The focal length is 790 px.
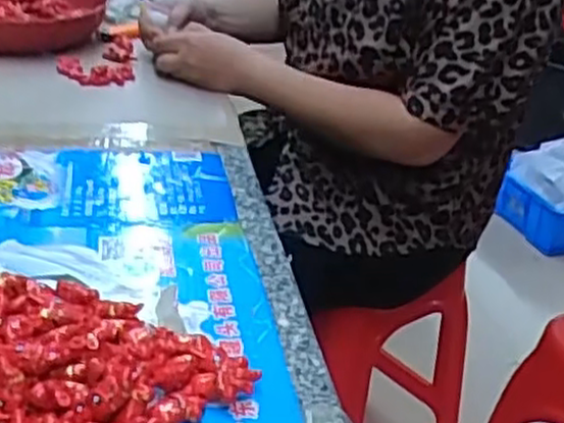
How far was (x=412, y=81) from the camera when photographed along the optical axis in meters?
0.866

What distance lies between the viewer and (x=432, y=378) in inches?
53.66

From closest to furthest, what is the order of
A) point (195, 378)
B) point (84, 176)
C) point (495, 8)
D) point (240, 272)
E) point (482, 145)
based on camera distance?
point (195, 378), point (240, 272), point (84, 176), point (495, 8), point (482, 145)

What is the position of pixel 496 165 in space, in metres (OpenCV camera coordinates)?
(0.277, -0.059, 1.014)

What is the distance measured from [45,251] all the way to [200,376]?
18.7 centimetres

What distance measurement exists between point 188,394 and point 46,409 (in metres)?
0.075

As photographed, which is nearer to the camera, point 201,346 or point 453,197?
point 201,346

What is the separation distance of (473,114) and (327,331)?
0.378m

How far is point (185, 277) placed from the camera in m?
0.546

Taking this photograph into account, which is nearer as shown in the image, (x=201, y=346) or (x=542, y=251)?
(x=201, y=346)

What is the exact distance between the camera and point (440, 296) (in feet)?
3.788

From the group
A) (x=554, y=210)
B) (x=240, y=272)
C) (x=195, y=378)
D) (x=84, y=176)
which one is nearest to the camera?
(x=195, y=378)

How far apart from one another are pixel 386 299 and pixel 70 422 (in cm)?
68.8

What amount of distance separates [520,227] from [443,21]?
1.442 metres

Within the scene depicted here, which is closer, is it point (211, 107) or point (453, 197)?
point (211, 107)

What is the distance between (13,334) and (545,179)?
213.9 cm

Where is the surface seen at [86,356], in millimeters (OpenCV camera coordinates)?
(-103, 77, 416)

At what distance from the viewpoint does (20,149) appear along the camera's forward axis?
71.9 cm

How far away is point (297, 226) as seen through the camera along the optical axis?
0.980 meters

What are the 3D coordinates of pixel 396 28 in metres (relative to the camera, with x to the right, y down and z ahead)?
(0.127, -0.203, 0.881)

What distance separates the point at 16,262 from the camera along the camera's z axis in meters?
0.544

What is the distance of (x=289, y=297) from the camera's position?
55.7 cm

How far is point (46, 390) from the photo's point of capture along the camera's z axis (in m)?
0.392
